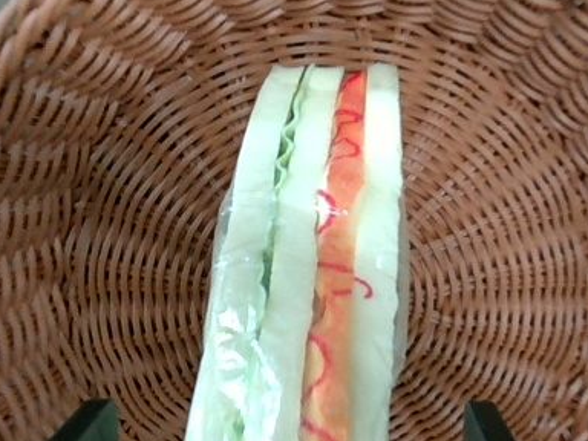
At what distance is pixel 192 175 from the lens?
0.763 ft

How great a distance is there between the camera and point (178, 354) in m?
0.25

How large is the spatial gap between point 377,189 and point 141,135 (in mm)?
106

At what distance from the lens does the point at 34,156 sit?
21.6 centimetres

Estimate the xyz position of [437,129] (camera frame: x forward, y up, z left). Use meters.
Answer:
(0.224, 0.035, -0.055)

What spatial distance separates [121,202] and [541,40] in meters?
0.17

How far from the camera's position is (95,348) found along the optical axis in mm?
251

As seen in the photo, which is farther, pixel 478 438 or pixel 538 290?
pixel 538 290

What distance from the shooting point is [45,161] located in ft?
0.72

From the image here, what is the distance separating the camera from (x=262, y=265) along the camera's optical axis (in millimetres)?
161

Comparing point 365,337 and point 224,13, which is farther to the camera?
point 224,13

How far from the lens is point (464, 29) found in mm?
216

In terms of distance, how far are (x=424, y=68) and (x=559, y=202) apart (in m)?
0.08

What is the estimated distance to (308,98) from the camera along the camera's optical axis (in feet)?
0.62

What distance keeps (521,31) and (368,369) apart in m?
0.13

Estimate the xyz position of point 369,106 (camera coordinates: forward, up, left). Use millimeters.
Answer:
(185, 36, -24)

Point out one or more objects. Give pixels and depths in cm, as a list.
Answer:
- sandwich (305, 305): 15.4 cm

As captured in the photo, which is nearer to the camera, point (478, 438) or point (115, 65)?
point (478, 438)
